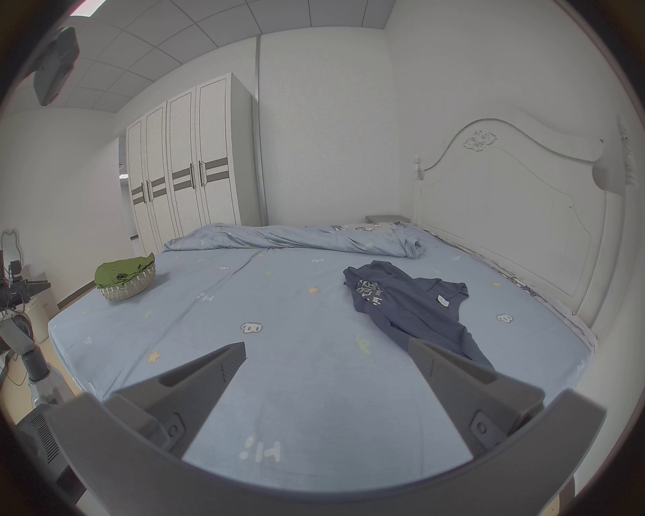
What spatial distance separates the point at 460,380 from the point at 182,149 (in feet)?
7.001

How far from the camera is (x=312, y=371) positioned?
25.9cm

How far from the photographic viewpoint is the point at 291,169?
1.782 meters

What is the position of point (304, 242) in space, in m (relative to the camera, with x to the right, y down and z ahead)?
(-0.093, -0.085, 0.879)

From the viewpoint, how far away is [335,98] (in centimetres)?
147.3

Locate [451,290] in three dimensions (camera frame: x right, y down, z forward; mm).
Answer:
(373, 90, 429)

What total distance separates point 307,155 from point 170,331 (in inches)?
75.54

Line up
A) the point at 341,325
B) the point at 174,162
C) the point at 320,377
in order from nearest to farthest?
the point at 320,377, the point at 341,325, the point at 174,162

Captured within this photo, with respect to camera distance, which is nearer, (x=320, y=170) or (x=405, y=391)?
(x=405, y=391)

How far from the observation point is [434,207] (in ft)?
3.447

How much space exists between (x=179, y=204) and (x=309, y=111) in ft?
5.525

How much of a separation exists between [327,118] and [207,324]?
2081 mm

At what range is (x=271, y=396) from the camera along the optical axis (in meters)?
0.215

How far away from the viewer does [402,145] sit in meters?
1.508

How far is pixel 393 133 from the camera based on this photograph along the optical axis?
1576mm

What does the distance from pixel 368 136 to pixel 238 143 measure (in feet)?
4.369

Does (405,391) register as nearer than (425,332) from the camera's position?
Yes

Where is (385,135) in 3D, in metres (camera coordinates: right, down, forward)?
(0.691, -1.342, 1.594)

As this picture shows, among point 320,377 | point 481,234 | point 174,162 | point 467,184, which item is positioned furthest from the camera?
point 174,162

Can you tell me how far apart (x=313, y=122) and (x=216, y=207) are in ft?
4.388

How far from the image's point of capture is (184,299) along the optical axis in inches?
18.28

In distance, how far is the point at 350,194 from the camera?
6.071 ft

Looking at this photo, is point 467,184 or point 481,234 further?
point 467,184
